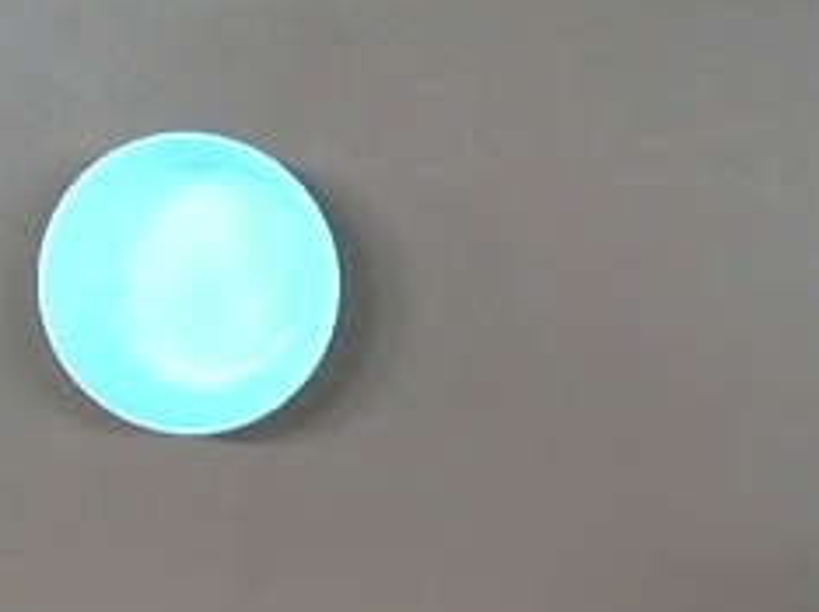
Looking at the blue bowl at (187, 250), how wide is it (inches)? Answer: 4.7
